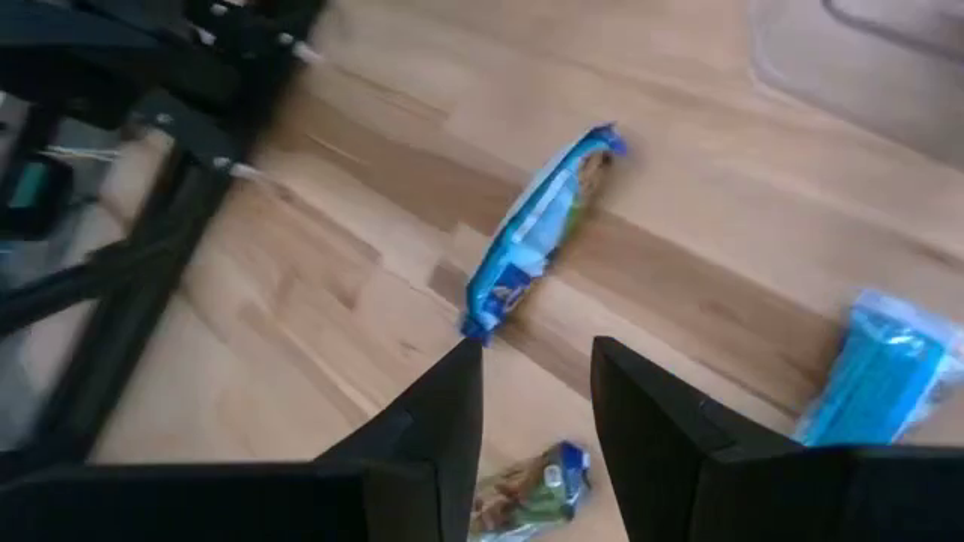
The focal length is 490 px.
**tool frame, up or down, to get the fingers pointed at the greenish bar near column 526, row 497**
down

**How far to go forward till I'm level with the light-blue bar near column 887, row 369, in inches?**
2.4 in

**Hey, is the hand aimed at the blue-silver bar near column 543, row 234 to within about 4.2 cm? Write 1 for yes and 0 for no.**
1

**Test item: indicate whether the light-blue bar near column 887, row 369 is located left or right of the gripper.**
right

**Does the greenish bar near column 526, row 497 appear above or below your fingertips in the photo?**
below

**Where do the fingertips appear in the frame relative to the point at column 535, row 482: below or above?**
above

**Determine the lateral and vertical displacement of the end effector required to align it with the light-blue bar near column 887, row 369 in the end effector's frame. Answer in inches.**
5.4 in to the right, then 1.6 in down

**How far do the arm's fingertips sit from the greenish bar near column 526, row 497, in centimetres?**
15.6 cm

